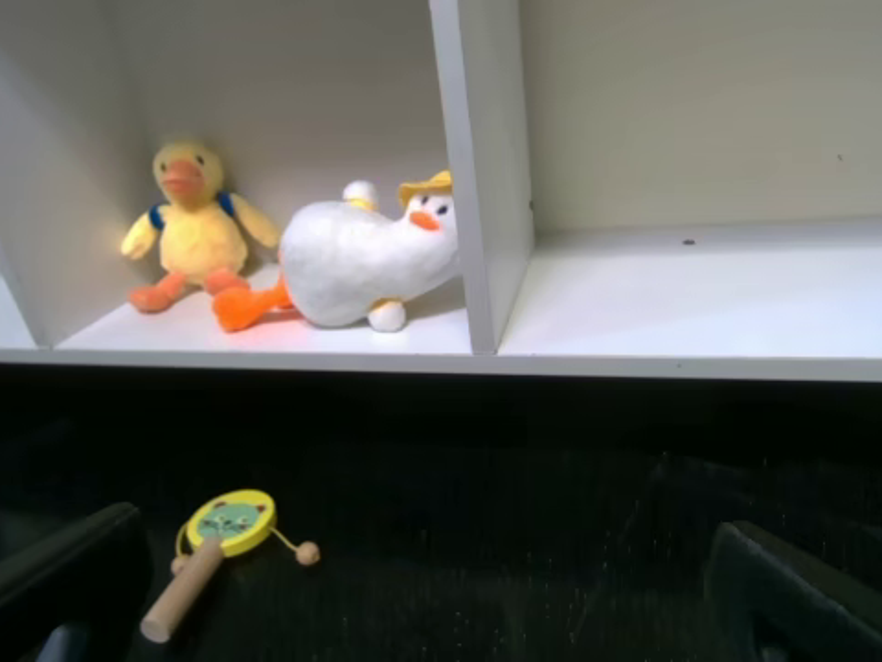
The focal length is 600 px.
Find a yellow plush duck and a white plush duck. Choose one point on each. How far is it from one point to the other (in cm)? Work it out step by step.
Yellow plush duck: at (204, 247), depth ≈ 45.8 cm
White plush duck: at (362, 260), depth ≈ 34.7 cm
Offset in the image plane ≈ 13.6 cm
Depth offset = 45.8 − 34.7 = 11.1 cm
Total distance = √(offset in the image plane² + depth offset²) = √(13.6² + 11.1²) = 17.6 cm
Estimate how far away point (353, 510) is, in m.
0.363
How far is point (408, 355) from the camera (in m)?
0.339
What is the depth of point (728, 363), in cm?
29.5
